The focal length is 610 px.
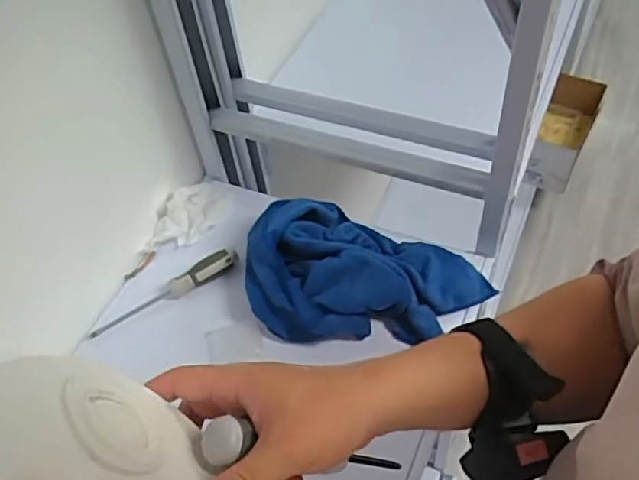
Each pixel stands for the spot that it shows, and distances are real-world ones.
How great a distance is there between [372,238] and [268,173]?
0.329 metres

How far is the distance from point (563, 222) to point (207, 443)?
1968 mm

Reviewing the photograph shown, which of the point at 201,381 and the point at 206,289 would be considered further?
the point at 206,289

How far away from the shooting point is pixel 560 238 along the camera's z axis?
210.2 centimetres

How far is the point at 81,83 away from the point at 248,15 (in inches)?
26.29

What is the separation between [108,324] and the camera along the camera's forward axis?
2.352 ft

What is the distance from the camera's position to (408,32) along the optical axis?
1.177 m

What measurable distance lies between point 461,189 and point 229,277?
0.294 metres

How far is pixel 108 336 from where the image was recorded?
69.9 cm

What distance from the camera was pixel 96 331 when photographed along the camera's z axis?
28.09 inches

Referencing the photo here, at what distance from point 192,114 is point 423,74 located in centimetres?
65.6

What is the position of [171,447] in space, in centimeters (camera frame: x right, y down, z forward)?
(-8.2, 11.5, 33.9)

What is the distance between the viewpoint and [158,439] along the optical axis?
332 millimetres

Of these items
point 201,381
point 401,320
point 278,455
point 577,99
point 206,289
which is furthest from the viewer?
point 577,99

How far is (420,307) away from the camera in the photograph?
0.671 m

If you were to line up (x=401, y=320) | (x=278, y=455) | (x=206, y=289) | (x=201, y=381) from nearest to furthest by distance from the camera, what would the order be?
(x=278, y=455), (x=201, y=381), (x=401, y=320), (x=206, y=289)

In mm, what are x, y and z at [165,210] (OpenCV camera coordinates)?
(-199, -38, 794)

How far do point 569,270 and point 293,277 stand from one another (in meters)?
1.717

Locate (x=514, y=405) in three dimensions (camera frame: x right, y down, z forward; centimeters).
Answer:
(12.6, 10.7, 39.5)

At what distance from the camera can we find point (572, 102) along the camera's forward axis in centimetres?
197.1

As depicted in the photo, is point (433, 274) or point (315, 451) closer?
point (315, 451)

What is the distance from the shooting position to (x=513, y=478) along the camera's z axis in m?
0.385
